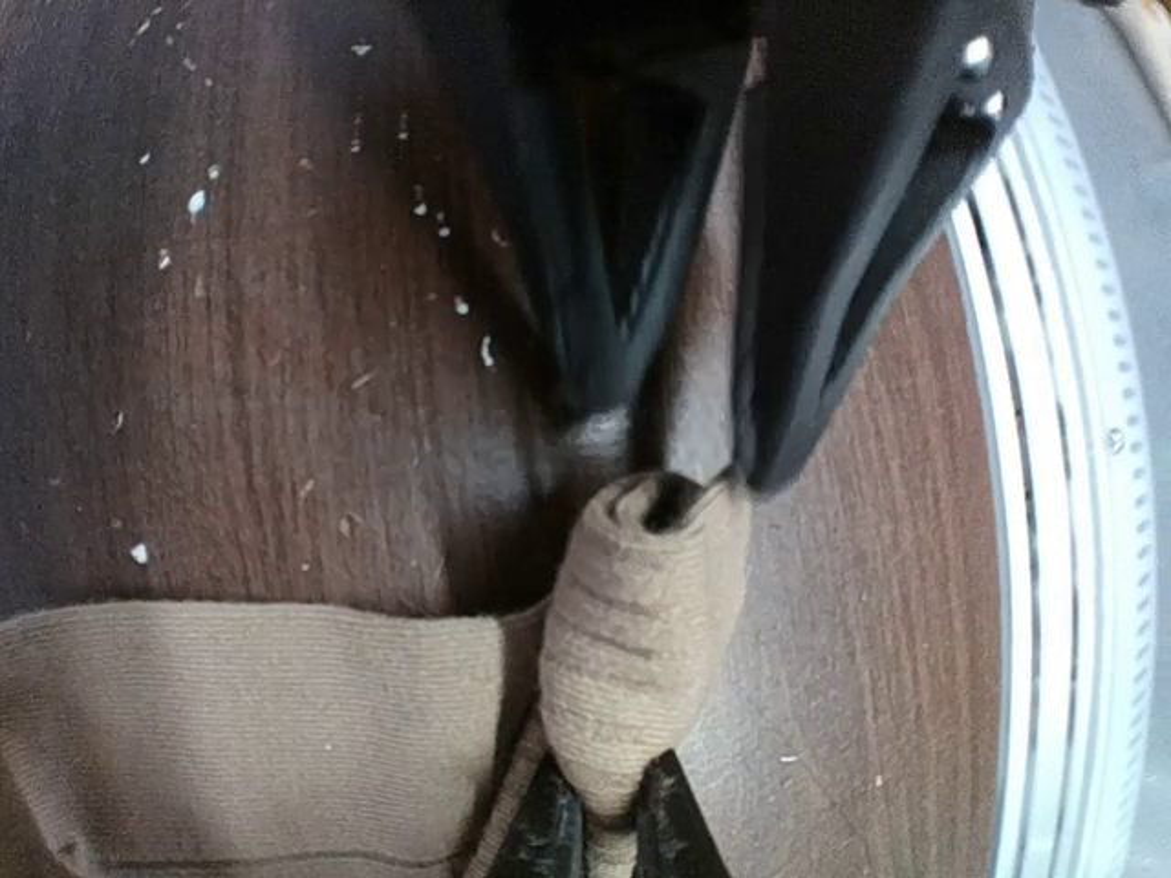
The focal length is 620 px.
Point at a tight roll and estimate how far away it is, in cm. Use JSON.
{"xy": [632, 604], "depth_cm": 7.4}
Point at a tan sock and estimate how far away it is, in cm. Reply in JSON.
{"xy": [238, 730], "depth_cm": 8.3}
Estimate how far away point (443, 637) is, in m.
0.093
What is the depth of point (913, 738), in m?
0.135
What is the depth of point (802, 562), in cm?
12.4
